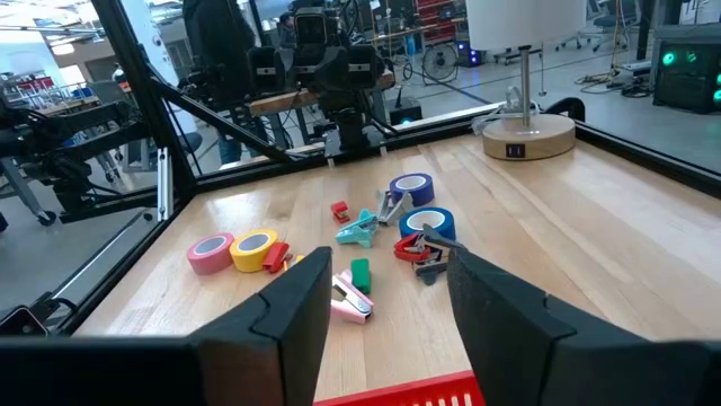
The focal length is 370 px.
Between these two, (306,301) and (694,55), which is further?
(694,55)

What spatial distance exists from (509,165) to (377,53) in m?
0.261

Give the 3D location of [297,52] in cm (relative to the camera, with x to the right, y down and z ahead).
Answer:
(-8.9, -22.0, 53.8)

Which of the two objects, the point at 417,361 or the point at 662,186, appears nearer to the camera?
the point at 417,361

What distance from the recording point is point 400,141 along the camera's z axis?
734mm

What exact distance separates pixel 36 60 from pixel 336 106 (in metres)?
3.818

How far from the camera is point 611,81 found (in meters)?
3.608

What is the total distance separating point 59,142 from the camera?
0.729 metres

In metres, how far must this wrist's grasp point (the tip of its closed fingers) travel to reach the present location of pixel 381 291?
0.257

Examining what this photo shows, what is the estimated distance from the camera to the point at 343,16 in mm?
538

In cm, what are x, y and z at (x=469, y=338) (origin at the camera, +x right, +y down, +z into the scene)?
(2.7, 3.4, 9.0)

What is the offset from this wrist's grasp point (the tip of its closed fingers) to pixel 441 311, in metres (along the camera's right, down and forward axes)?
(0.060, 0.076, 0.206)

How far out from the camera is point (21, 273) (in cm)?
262.4

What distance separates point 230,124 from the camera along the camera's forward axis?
2.295ft

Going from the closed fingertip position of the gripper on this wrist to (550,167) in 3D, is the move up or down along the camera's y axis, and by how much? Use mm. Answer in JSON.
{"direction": "up", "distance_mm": 67}

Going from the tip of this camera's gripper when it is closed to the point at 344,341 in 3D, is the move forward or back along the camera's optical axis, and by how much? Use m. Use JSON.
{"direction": "forward", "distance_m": 0.200}

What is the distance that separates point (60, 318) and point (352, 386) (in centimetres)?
38.4

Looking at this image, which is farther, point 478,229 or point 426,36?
point 426,36

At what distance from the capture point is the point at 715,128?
7.740 ft

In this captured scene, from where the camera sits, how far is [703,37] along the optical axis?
8.325ft

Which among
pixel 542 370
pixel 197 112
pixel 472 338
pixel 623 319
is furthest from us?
pixel 197 112

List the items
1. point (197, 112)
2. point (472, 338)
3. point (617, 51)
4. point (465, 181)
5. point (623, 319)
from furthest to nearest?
point (617, 51), point (197, 112), point (465, 181), point (623, 319), point (472, 338)

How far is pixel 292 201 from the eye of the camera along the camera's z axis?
2.016 ft

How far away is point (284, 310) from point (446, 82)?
4.700 m

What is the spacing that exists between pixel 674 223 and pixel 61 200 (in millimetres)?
1008

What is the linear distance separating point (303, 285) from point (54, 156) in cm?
88.1

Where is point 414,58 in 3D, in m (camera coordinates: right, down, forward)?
(0.672, -1.744, 4.438)
